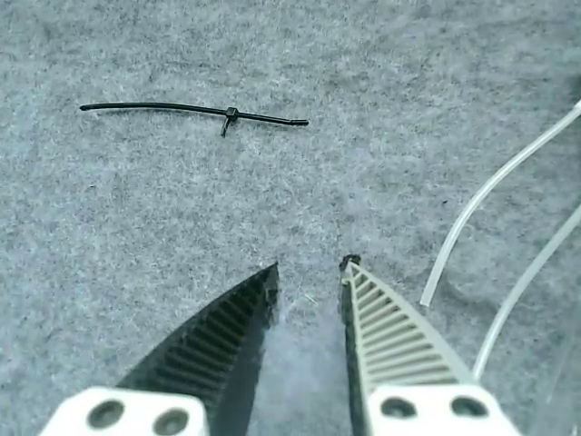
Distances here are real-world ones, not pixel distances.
The distance from the spot at x=413, y=337 to the spot at x=192, y=292 is 107 mm.
The spot at x=33, y=262 sits 195 mm from the camera.
Depth-wise, of the spot at x=413, y=337 and the spot at x=205, y=212, the nearer is the spot at x=413, y=337.
